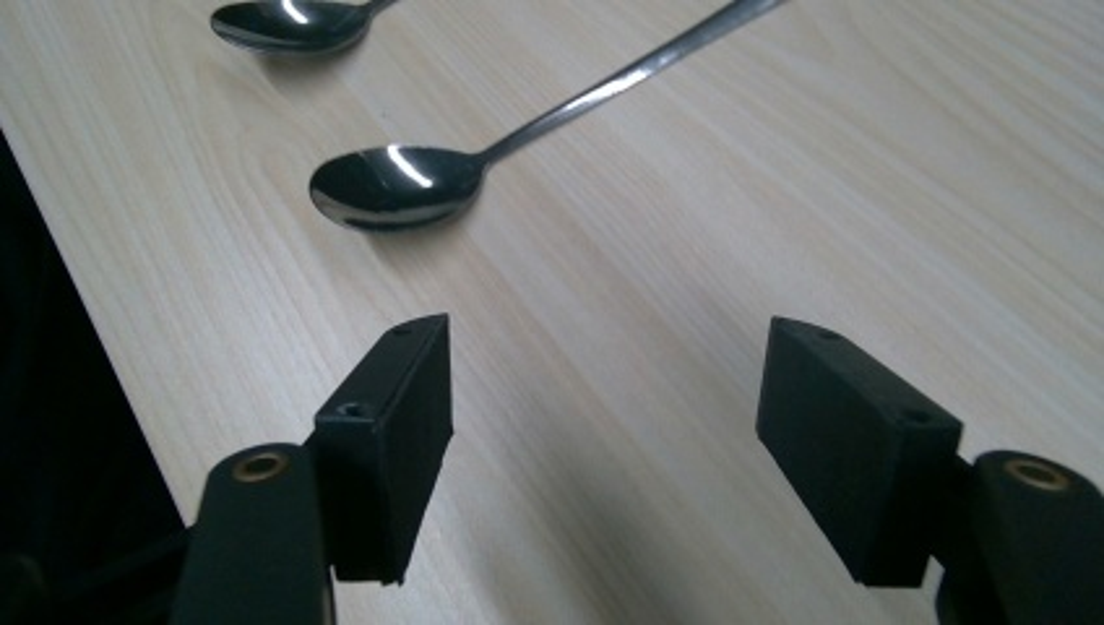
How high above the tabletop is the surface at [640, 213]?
0 mm
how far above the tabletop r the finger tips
43 mm
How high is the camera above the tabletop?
150 mm
